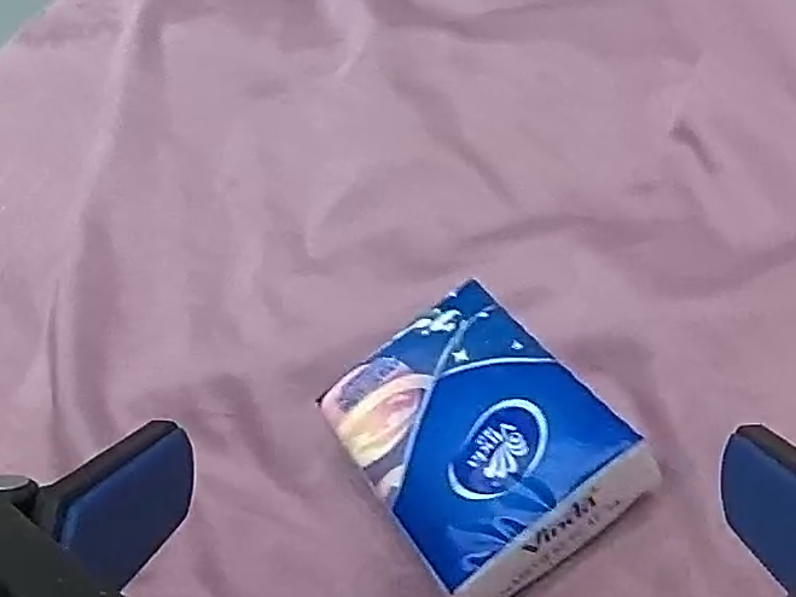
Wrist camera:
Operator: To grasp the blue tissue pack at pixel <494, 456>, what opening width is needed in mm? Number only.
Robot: 51
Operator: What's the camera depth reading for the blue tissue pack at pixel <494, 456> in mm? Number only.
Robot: 189
